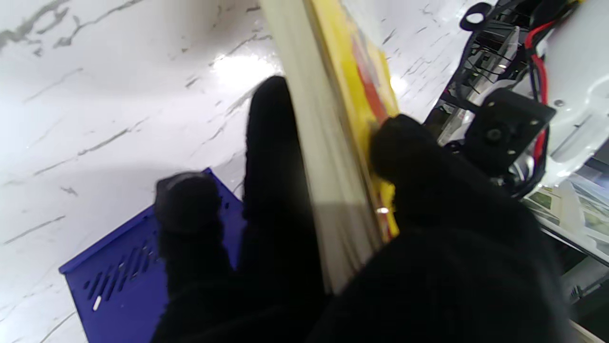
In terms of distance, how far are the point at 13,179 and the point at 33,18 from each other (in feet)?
0.320

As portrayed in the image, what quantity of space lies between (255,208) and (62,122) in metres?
0.160

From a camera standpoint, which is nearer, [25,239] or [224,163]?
[25,239]

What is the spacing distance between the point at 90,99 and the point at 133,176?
0.072 m

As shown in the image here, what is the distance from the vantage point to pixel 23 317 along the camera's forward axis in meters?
0.208

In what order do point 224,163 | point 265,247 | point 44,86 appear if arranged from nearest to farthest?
point 265,247
point 44,86
point 224,163

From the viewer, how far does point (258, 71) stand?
26.6 centimetres

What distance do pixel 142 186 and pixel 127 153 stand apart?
3.8cm

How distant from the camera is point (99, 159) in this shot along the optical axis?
19.2 cm

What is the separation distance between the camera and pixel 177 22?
0.185 meters

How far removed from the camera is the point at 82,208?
201 mm

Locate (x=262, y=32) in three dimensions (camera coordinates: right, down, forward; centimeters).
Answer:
(-3.2, -13.2, 24.5)

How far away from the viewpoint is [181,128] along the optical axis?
0.762 ft

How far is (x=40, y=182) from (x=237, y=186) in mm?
195

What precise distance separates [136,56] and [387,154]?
18.0 centimetres

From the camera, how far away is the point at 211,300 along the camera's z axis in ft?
0.227

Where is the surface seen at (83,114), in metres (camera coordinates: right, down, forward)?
(-0.141, -0.038, 0.170)

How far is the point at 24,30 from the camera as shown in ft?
0.429

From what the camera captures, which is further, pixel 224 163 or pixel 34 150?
pixel 224 163

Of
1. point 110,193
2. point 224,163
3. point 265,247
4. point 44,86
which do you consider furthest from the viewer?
point 224,163

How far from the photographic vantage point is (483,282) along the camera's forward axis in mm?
49

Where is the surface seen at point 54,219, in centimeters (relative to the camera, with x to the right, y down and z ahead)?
(-17.8, 3.5, 18.9)

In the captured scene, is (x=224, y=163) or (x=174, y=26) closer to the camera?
(x=174, y=26)
